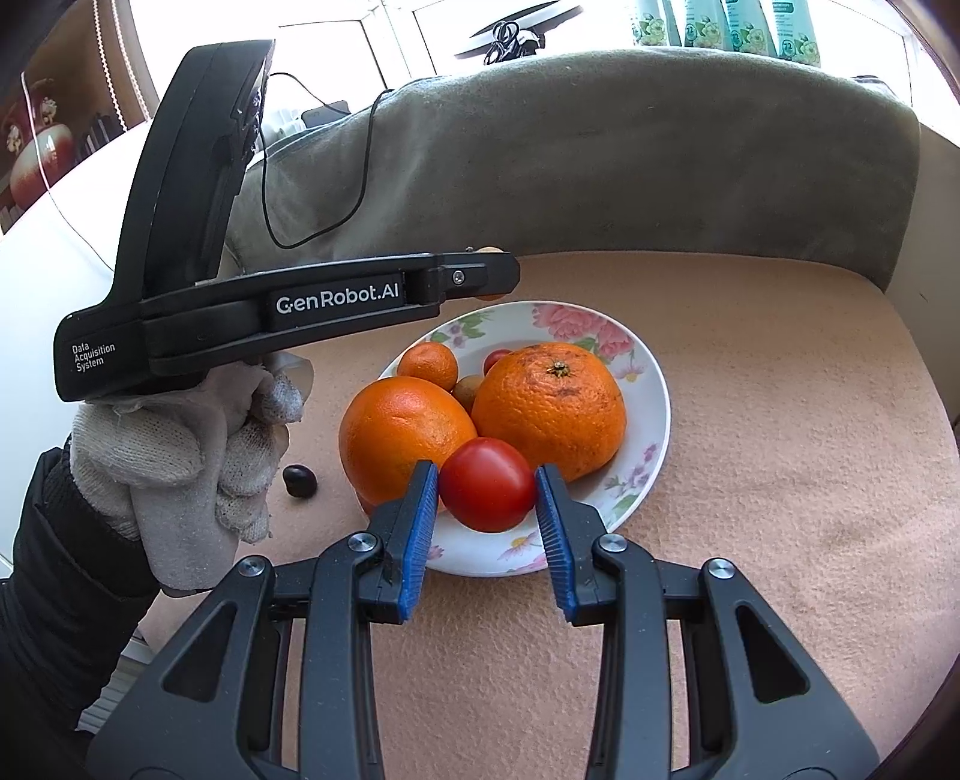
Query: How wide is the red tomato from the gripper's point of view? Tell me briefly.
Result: Around 3.2 cm across.
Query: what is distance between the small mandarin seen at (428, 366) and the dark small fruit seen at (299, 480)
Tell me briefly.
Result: The distance is about 12.0 cm.
